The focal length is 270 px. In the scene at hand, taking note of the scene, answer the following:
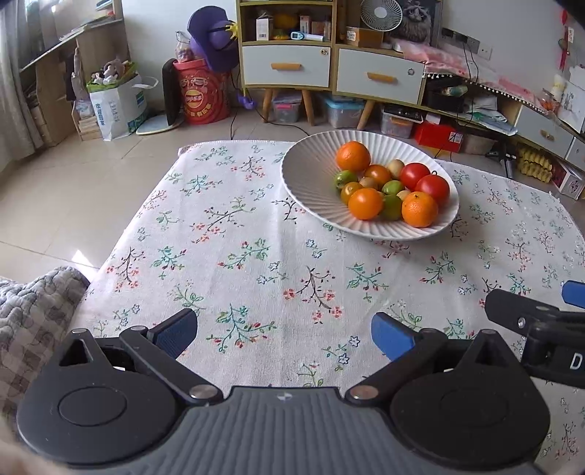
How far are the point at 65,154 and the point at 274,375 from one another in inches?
70.94

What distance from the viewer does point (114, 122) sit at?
1.129 metres

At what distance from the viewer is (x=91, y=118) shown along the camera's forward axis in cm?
113.6

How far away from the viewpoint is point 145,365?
0.228 feet

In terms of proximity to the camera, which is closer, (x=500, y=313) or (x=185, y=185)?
(x=500, y=313)

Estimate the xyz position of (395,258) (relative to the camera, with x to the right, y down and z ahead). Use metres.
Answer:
(0.111, 0.008, 0.257)

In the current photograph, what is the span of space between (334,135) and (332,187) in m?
0.094

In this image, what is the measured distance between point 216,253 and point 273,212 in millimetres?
79

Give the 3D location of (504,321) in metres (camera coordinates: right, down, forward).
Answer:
(0.118, 0.038, 0.107)

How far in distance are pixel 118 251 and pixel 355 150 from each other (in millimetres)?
302

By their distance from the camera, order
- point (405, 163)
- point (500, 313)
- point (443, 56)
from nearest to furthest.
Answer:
1. point (500, 313)
2. point (405, 163)
3. point (443, 56)

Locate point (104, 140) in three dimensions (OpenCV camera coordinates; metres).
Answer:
(-1.024, -0.624, 1.215)

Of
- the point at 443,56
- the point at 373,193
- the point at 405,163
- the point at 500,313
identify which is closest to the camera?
the point at 500,313

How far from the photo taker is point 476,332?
0.657 feet

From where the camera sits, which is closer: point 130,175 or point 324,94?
point 130,175

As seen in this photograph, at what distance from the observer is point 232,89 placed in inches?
46.43

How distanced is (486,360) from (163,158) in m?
1.196

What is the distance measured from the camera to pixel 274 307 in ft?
0.756

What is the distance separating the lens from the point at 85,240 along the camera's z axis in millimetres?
745

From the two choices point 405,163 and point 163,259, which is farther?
point 405,163

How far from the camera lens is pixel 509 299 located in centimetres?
10.7

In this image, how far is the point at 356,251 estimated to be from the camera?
26.5 cm

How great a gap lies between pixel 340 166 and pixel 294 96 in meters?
0.959
